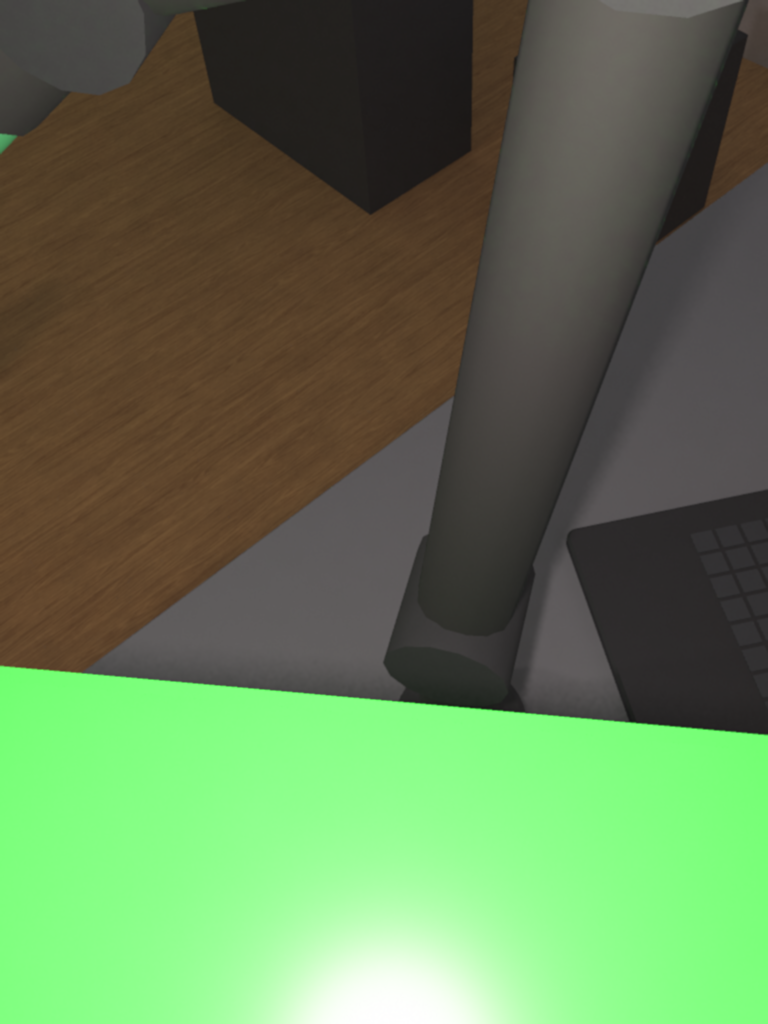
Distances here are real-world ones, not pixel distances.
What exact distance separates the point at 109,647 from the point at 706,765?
5.052 ft

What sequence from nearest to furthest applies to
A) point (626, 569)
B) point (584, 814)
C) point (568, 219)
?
1. point (584, 814)
2. point (568, 219)
3. point (626, 569)

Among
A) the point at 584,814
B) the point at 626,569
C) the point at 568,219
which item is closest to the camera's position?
the point at 584,814

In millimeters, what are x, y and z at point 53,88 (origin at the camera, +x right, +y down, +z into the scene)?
(-117, -150, 355)

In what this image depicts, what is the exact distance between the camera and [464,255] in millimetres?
2139

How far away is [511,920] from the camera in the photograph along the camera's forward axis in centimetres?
22.2

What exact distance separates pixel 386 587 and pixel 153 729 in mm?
485

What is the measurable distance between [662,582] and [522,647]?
11.0cm

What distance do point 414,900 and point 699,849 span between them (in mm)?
66

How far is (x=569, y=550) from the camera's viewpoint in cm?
73.4

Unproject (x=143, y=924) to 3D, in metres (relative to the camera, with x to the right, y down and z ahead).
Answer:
(-0.054, 0.093, 0.226)

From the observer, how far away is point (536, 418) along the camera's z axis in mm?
334

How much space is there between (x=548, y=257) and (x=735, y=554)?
496 mm

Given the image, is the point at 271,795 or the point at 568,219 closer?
the point at 271,795

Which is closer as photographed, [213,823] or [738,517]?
[213,823]

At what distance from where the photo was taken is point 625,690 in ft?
2.18

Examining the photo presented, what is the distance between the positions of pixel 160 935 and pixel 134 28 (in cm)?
26.5

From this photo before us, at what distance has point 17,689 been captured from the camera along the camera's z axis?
26.0 cm

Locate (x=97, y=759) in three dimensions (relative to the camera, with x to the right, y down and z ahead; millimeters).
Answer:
(-71, 61, 248)

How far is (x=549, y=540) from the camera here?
0.75m

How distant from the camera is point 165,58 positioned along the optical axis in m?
2.62

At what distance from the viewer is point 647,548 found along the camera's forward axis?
2.375 feet

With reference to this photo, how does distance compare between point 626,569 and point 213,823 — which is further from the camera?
point 626,569
